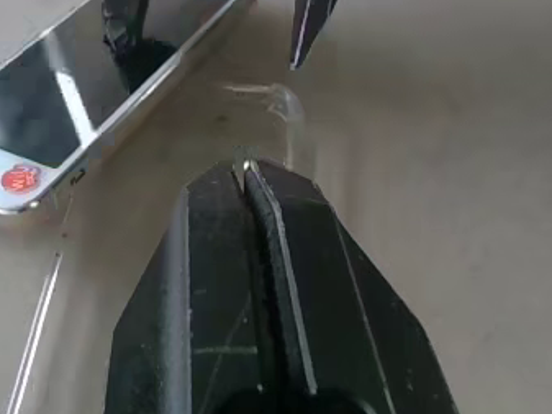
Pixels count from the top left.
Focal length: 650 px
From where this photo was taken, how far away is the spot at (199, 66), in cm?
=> Approx. 21.6 centimeters.
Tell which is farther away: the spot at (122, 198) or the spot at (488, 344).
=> The spot at (122, 198).
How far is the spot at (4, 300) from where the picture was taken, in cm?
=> Approx. 16.6 centimeters.
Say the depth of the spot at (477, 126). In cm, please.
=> Approx. 20.0 centimeters.
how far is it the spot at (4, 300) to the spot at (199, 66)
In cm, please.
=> Approx. 10.0 centimeters.
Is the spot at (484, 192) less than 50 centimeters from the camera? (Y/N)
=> Y.
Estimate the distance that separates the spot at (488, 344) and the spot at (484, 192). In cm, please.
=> Approx. 4.5 centimeters.
